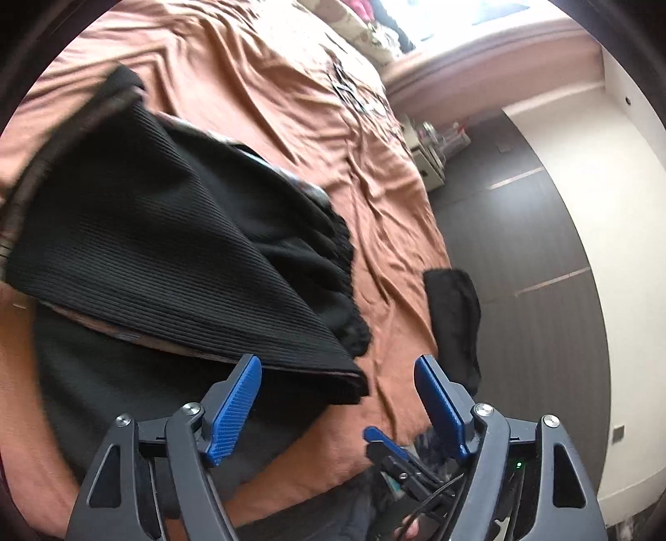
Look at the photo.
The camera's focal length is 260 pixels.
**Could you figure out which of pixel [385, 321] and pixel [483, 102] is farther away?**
That would be pixel [483, 102].

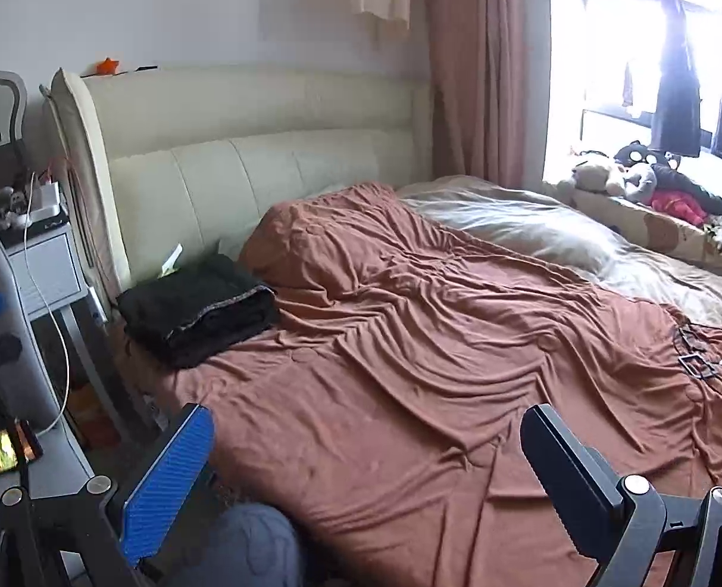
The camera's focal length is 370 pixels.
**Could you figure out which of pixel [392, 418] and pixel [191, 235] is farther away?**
That would be pixel [191, 235].

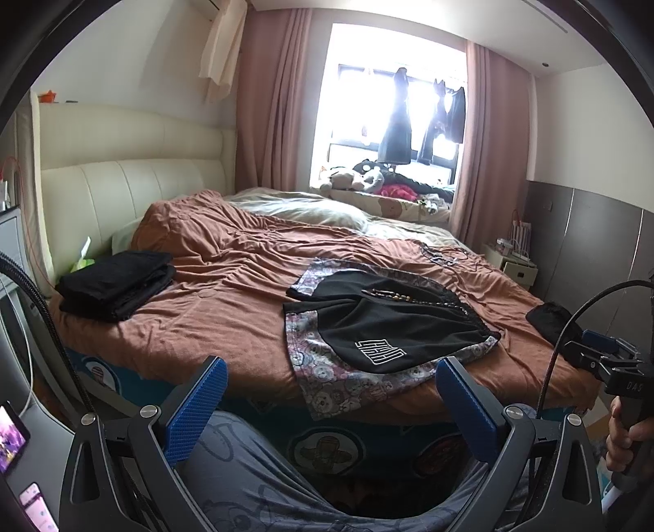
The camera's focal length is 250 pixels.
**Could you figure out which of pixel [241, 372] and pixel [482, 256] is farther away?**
That would be pixel [482, 256].

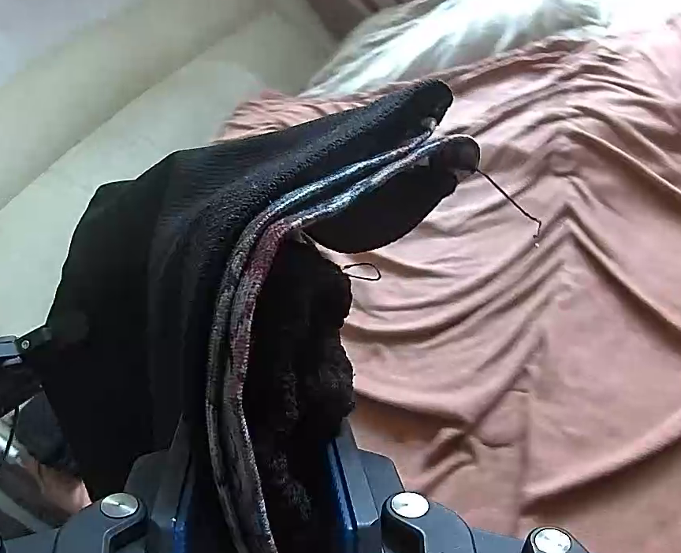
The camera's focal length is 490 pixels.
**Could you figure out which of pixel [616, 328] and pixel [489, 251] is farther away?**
That would be pixel [489, 251].

